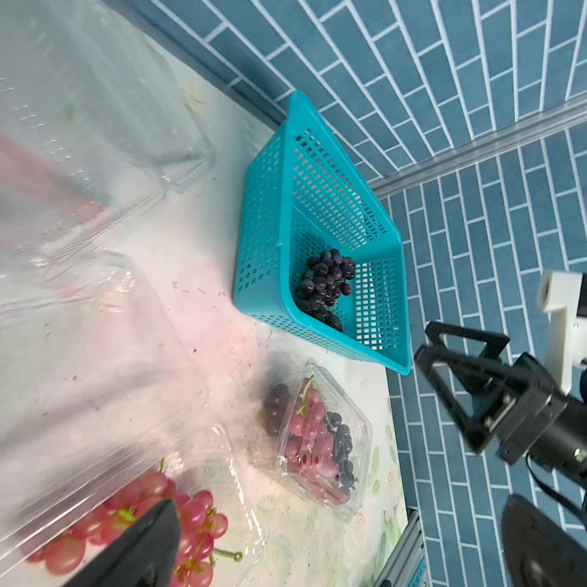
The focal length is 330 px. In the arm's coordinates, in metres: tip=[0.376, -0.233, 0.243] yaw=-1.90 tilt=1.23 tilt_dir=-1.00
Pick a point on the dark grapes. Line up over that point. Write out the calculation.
Dark grapes: pixel (327, 284)
Where the gripper would land: (15, 472)
Offset right in the image ~ 0.276 m
Offset up in the image ~ 0.221 m
Image right, in the arm's axes = (cos(yaw), sin(yaw)) = (cos(-1.90), sin(-1.90)) = (-0.323, -0.946)
Image up, in the arm's axes = (-sin(yaw), cos(yaw)) = (0.946, -0.323)
Move = offset right * image right + offset up * image up = 0.276 * (-0.323, -0.946) + 0.221 * (0.946, -0.323) = (0.120, -0.332) m
Goal = tip + move = (0.376, -0.233) + (0.120, -0.332) = (0.496, -0.565) m
Length of the move = sqrt(0.120**2 + (-0.332)**2) = 0.353 m
Lined up already (within 0.02 m)? 0.353 >= 0.02, so no
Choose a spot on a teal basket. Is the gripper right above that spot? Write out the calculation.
Teal basket: pixel (267, 213)
Where the gripper would land: (15, 472)
Offset right in the image ~ 0.128 m
Offset up in the image ~ 0.236 m
Image right, in the arm's axes = (cos(yaw), sin(yaw)) = (cos(-1.90), sin(-1.90)) = (-0.323, -0.946)
Image up, in the arm's axes = (-sin(yaw), cos(yaw)) = (0.946, -0.323)
Move = offset right * image right + offset up * image up = 0.128 * (-0.323, -0.946) + 0.236 * (0.946, -0.323) = (0.182, -0.197) m
Goal = tip + move = (0.376, -0.233) + (0.182, -0.197) = (0.558, -0.430) m
Length of the move = sqrt(0.182**2 + (-0.197)**2) = 0.268 m
Lined up (within 0.02 m)? 0.268 >= 0.02, so no
